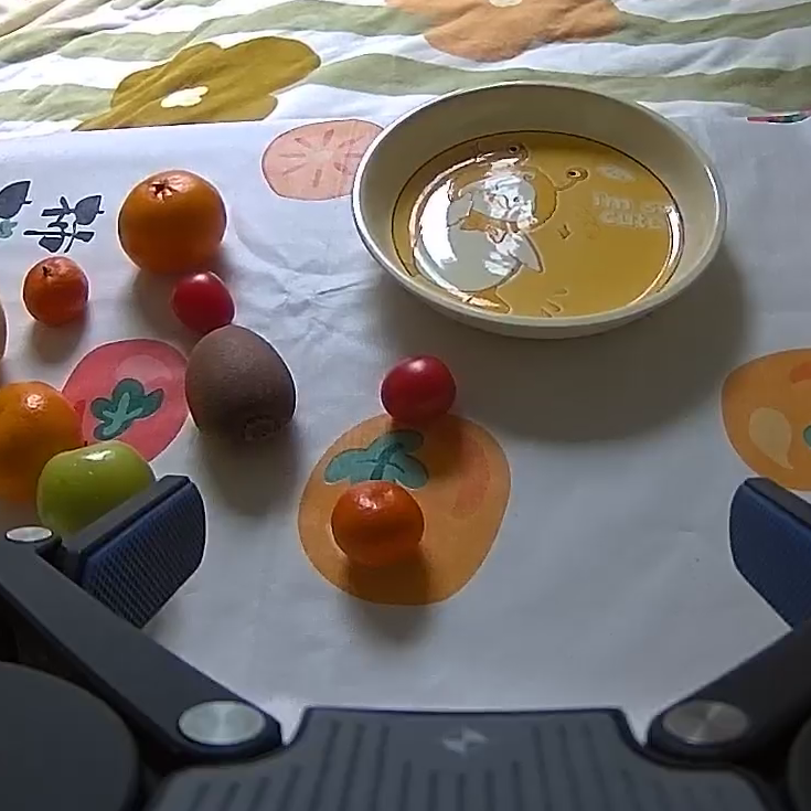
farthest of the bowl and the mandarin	The bowl.
